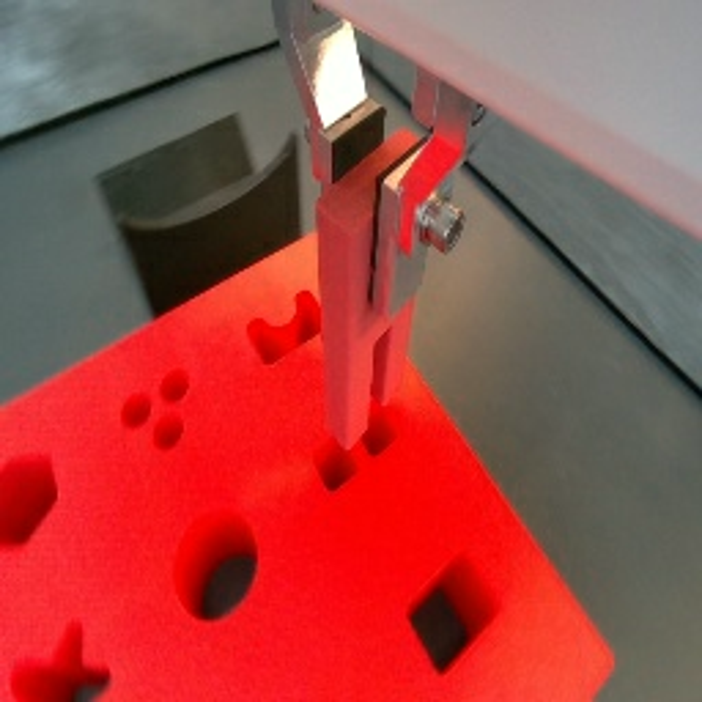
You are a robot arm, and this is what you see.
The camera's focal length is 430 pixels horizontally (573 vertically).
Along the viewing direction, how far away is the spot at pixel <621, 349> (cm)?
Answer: 30.2 centimeters
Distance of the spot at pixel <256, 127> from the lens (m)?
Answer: 0.409 meters
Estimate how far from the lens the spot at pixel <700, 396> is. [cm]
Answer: 28.6 centimeters
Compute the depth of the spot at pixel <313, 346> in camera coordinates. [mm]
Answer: 236 millimeters
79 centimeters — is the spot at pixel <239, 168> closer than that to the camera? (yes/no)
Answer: yes
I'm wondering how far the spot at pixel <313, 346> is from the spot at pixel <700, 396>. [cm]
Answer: 26.3 centimeters
